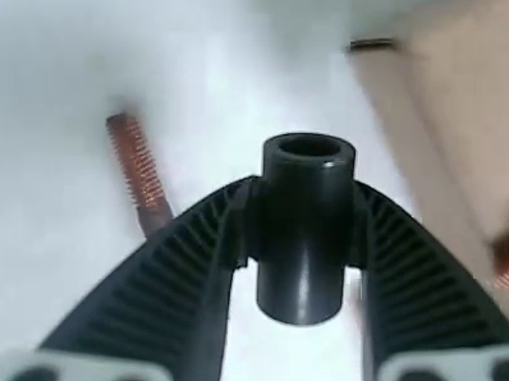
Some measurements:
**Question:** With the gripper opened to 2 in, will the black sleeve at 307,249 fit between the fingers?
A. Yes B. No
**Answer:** A

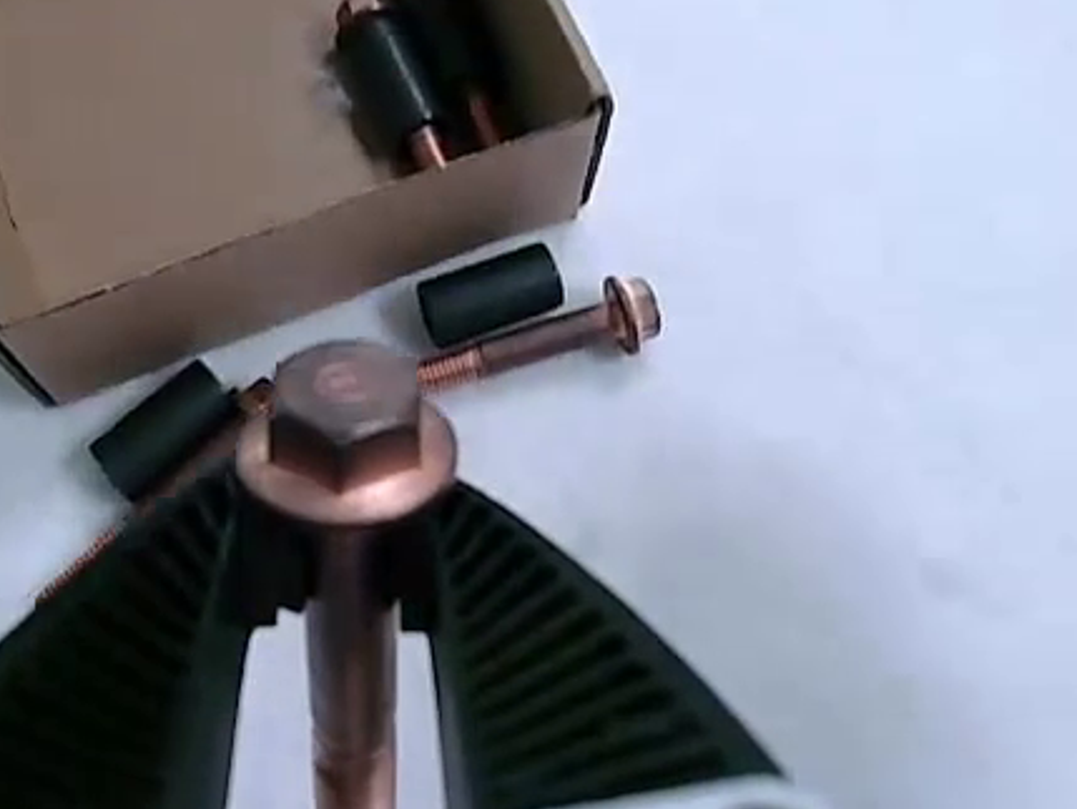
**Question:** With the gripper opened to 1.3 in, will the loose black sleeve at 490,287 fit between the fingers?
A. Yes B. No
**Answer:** A

